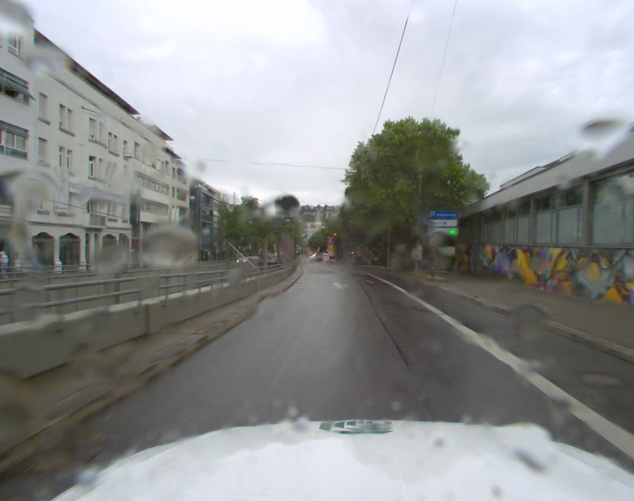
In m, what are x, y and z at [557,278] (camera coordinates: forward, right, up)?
(18.23, 10.38, -1.18)

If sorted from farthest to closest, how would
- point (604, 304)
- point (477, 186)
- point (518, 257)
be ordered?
point (477, 186) > point (518, 257) > point (604, 304)

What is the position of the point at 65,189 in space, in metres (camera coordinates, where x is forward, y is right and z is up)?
(36.87, -19.79, 4.79)

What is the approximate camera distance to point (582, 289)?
15797 millimetres

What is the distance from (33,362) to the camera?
209 inches

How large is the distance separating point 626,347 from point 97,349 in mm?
7906

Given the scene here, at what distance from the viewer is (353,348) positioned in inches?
283

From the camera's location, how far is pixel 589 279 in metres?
15.2

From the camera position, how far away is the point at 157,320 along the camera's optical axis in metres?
8.20

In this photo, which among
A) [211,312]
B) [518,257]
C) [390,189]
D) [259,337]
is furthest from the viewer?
[390,189]

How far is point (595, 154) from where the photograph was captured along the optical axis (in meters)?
14.6

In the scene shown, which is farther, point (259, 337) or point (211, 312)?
point (211, 312)

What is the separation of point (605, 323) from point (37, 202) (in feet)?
125

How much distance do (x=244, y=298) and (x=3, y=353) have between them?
10.3 m

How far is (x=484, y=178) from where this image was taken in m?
33.6

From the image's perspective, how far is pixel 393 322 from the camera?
10134 millimetres

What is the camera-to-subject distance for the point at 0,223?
31.9 metres

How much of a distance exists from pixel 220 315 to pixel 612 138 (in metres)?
13.0

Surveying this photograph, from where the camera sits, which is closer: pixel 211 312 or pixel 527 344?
pixel 527 344

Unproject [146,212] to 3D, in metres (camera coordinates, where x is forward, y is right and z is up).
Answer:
(59.34, -21.82, 4.91)

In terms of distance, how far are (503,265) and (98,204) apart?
125 ft

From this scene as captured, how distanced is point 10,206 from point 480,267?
115ft

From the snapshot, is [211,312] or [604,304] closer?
[211,312]
